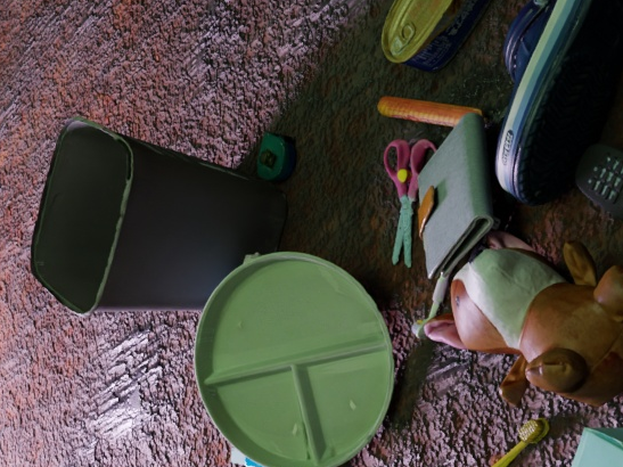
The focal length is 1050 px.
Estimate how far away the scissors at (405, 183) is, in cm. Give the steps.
Edge pixels: (419, 139), (393, 264)
True span parallel to the image plane ≈ 12.8 cm
Span in the image = √((419 − 393)² + (264 − 139)²) = 128 px
Depth = focal length × true span / span in the image = 1050 × 12.8 / 128 = 105.0 cm
